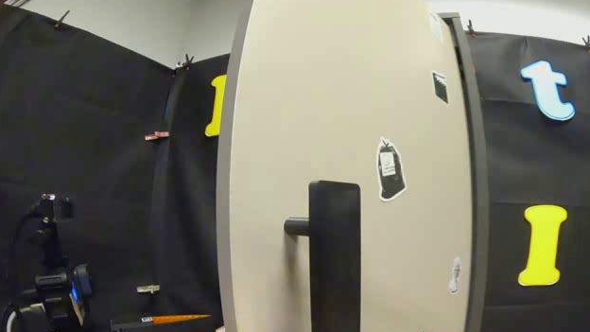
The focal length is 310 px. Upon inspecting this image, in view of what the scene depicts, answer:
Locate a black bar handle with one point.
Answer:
[335, 298]

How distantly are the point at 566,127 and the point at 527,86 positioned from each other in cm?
20.3

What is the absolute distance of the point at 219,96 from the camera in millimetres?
1198

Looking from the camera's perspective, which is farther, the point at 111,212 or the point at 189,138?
the point at 189,138

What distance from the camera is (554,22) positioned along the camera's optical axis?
780 mm

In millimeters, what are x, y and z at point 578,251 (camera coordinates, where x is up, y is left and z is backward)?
(-263, -856, -589)

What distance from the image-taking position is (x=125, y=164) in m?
1.070

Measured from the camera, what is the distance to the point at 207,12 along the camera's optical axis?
1.497m

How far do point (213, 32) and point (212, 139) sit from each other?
28.10 inches

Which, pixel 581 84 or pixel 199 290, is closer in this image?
pixel 581 84

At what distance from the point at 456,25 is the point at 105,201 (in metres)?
1.181

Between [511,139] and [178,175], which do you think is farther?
[178,175]

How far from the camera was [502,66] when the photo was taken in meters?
0.809

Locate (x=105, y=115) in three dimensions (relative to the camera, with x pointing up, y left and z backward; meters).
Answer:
(0.245, 0.744, -1.009)

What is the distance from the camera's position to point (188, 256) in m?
1.091

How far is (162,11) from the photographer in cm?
133.2

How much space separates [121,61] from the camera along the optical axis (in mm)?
1092

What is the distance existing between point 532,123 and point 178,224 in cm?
134.2
